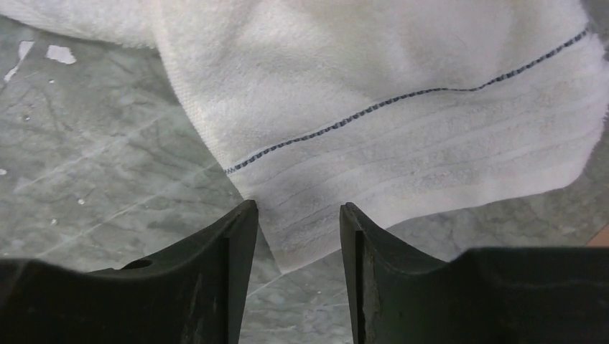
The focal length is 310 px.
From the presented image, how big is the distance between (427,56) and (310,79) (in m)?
0.05

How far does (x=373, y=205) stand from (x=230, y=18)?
11.0 centimetres

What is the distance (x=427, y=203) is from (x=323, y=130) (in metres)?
0.07

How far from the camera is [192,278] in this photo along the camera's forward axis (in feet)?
0.23

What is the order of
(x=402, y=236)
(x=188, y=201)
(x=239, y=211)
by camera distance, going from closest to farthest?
(x=239, y=211) → (x=188, y=201) → (x=402, y=236)

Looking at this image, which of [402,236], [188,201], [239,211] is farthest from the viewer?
[402,236]

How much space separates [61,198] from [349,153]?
5.04 inches

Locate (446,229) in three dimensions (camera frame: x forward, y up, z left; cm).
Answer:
(19.1, -3.6, -8.4)

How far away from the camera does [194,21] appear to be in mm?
105

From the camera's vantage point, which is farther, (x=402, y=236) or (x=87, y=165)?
(x=402, y=236)

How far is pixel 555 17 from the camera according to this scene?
0.390 feet

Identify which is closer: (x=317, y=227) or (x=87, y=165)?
(x=87, y=165)

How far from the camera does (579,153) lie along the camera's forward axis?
144mm

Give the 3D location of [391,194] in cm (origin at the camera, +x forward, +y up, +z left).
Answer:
(16.4, -1.3, -4.3)

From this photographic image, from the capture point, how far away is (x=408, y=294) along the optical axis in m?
0.05

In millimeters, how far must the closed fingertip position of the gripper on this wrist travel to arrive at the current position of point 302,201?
7

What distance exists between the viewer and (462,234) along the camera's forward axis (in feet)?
0.64

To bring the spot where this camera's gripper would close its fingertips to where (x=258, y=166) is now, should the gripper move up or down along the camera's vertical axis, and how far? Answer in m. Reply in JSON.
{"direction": "up", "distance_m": 0.020}

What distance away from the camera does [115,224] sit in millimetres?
141

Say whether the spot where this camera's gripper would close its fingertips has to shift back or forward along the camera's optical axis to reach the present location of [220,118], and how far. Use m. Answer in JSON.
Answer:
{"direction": "back", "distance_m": 0.022}

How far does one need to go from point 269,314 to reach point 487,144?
149 mm

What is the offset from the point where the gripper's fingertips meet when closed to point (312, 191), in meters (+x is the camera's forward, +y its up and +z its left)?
(0.005, 0.008, -0.007)

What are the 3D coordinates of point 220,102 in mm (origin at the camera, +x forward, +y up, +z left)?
(124, 27, 36)

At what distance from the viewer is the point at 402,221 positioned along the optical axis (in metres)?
0.18

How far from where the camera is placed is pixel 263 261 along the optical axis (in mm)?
167

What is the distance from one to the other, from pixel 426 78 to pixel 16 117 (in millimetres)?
162

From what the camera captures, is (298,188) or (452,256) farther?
(452,256)
